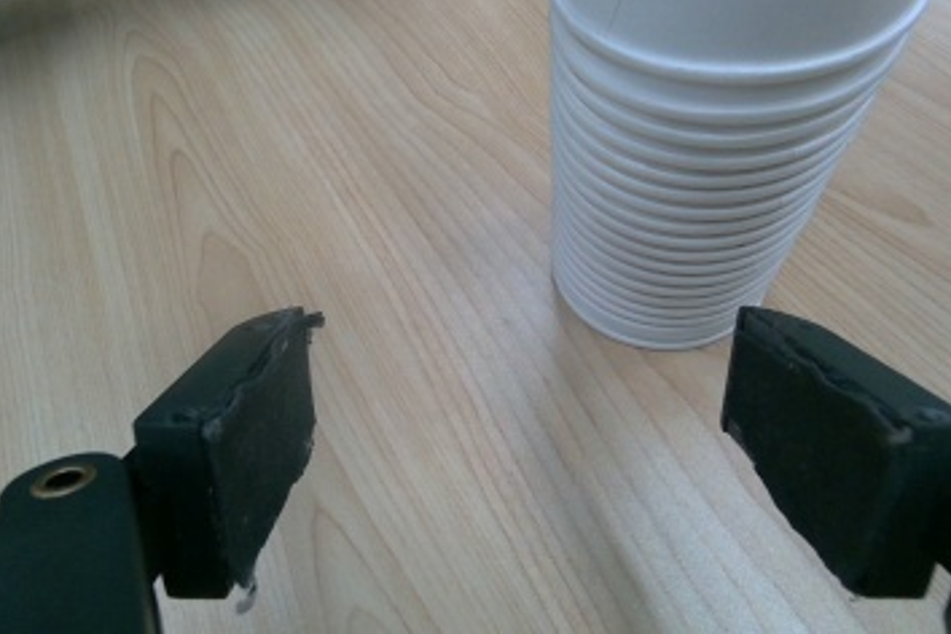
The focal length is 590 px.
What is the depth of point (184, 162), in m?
0.264
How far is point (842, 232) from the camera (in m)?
0.201
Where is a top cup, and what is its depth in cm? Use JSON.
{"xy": [699, 36], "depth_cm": 10.0}
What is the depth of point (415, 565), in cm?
16.2
